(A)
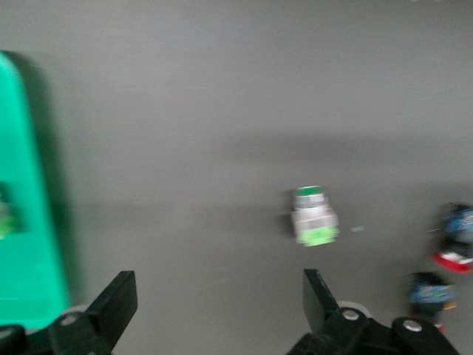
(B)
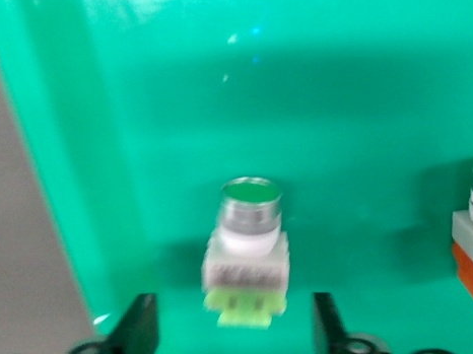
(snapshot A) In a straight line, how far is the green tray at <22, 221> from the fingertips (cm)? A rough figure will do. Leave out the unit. 31
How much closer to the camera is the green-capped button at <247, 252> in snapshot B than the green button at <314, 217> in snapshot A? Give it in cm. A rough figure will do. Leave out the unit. 14
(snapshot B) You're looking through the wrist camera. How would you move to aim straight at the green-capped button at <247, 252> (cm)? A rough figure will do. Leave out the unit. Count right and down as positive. 0, -3
